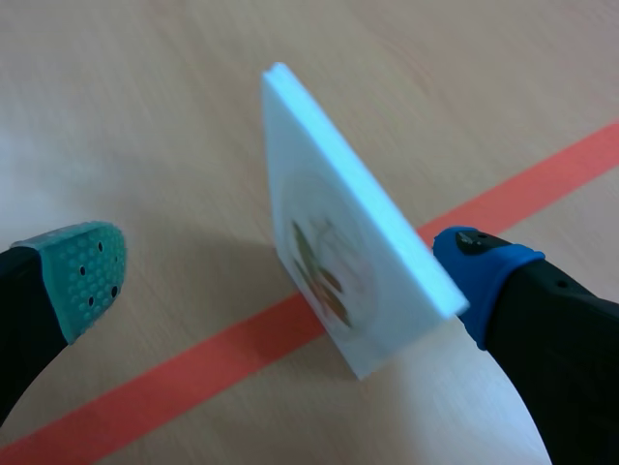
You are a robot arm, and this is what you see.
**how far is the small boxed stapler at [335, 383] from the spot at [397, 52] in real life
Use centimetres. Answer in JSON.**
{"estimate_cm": null}

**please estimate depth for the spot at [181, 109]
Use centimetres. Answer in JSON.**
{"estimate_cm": 20.7}

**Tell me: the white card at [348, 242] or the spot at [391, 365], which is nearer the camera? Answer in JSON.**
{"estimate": "white card at [348, 242]"}

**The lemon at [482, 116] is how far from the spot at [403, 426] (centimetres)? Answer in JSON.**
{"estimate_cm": null}

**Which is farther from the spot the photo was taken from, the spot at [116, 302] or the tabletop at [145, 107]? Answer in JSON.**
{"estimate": "tabletop at [145, 107]"}

